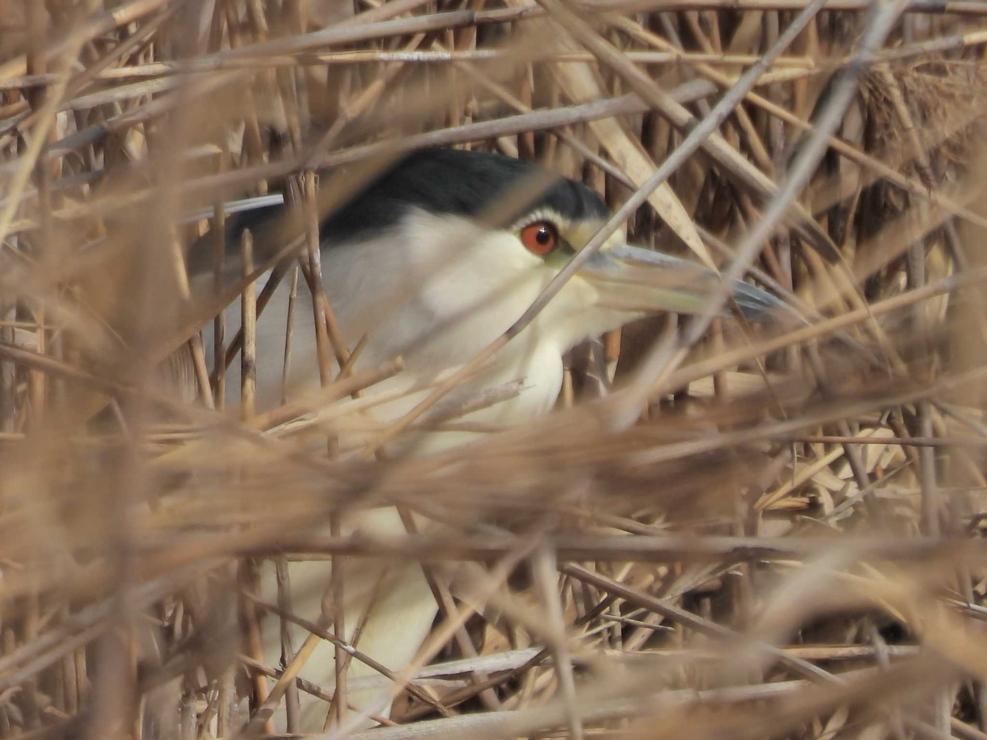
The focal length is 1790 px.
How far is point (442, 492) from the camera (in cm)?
34.4
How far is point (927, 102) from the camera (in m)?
0.634
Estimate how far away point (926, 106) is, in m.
0.641
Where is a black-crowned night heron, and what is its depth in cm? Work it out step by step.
Pixel: (438, 319)
Opposite edges: (269, 662), (537, 169)
Size in pixels = sqrt((537 - 269)^2 + (662 - 169)^2) = 561 px
Actual size: about 19.5 cm
Distance = focal length * actual size / size in pixels = 1790 * 19.5 / 561 = 62.2 cm
